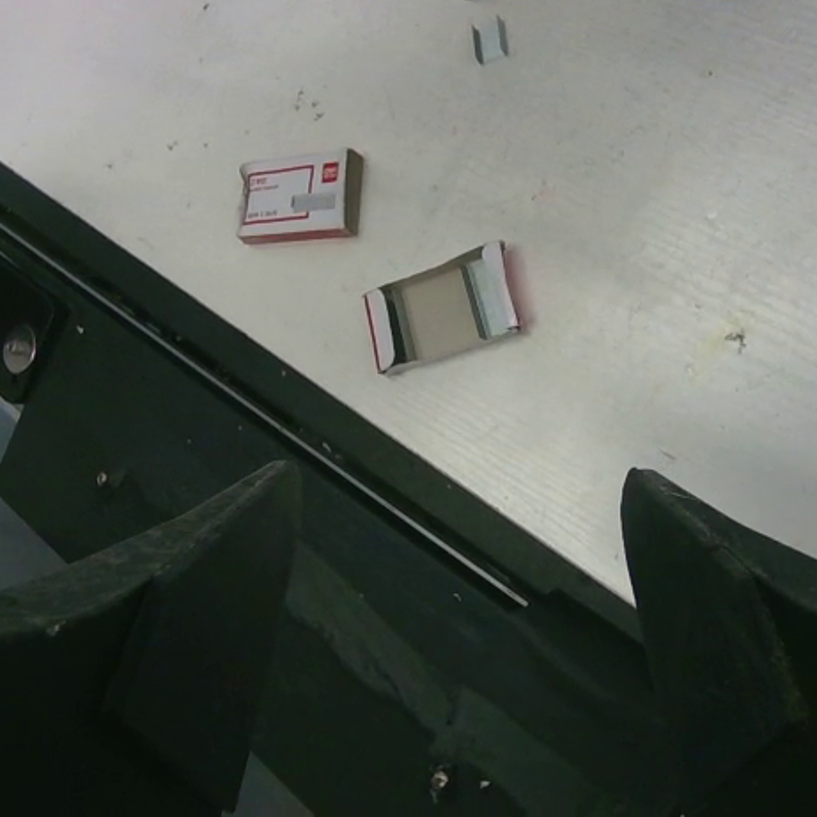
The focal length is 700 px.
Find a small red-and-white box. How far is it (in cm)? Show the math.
Location: (302, 197)
Edges: (297, 158), (303, 238)
Size in the image = sqrt((303 - 297)^2 + (238 - 158)^2) = 80 px
Actual size: about 4.0 cm
Distance from the camera = focal length * actual size / size in the image = 700 * 4.0 / 80 = 35.0 cm
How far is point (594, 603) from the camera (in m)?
0.275
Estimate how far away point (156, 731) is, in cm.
8.1
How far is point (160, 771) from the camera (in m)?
0.082
